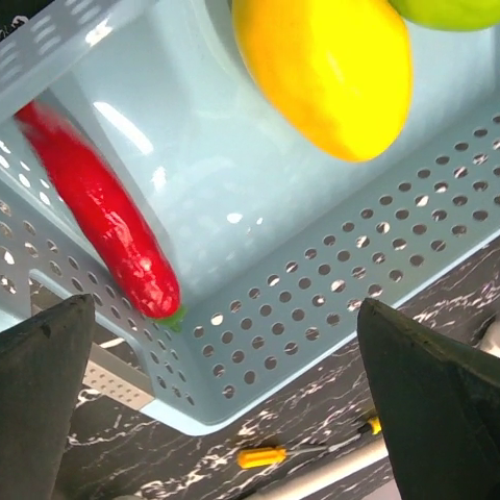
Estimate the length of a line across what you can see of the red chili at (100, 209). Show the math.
Physical span ≈ 2.6 cm
Edge pixels: (78, 225), (126, 192)
Span in pixels = √((126 − 78)² + (225 − 192)²) = 58 px
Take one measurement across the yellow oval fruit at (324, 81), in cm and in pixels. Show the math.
Physical span ≈ 7.2 cm
Edge pixels: (255, 81), (413, 81)
Span in pixels = 413 − 255 = 158 px
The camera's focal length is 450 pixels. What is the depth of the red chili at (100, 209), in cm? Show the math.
Distance = focal length × physical span ÷ span in pixels = 450 × 2.6 ÷ 58 = 20.2 cm
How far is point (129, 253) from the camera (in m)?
0.220
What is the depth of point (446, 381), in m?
0.089
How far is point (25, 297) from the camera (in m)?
0.161
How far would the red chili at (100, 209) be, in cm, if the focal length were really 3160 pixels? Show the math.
Distance = focal length × physical span ÷ span in pixels = 3160 × 2.6 ÷ 58 = 141.7 cm
